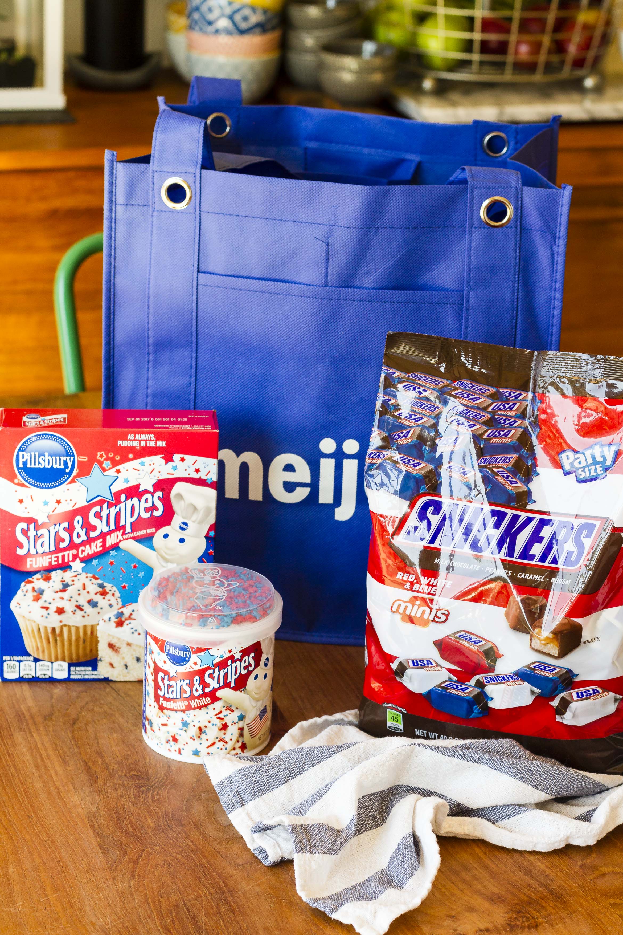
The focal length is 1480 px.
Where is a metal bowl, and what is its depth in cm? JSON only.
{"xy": [357, 70], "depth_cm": 180.8}
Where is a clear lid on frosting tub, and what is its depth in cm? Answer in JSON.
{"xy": [212, 602], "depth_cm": 94.0}
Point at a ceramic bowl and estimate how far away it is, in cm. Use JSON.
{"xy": [240, 71], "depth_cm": 184.4}
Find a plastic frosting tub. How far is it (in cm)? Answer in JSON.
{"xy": [207, 659], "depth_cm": 92.0}
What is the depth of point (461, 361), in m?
1.00
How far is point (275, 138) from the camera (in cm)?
127.2
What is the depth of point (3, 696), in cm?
100.4
